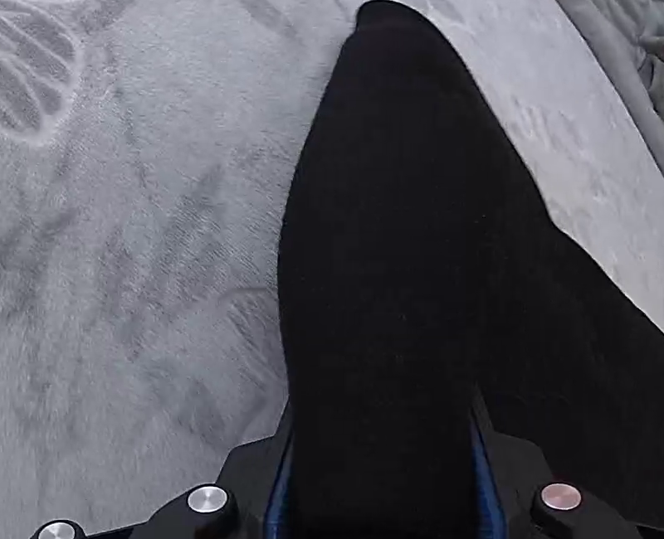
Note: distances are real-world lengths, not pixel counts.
Prompt: What distance is there between the spot at <107, 67> and the spot at <633, 29>? A rough figure will do.
Response: 1261 millimetres

Prompt: What distance is there between the spot at <295, 84> and the spot at <336, 26>? A rough figure will do.
Response: 63 millimetres

Prompt: What distance is there between the spot at <334, 264> and the spot at <47, 21>? A rough figure will do.
Response: 123 millimetres

Prompt: Depth-wise, how much farther is the spot at <633, 29> than the spot at <431, 443>? A rough figure will do.
Response: 880 millimetres

Prompt: Which has the larger distance to the camera, the spot at <336, 26> or the spot at <334, 264>?
Response: The spot at <336, 26>

Prompt: camera distance: the spot at <107, 67> less than the spot at <295, 84>?
Response: Yes

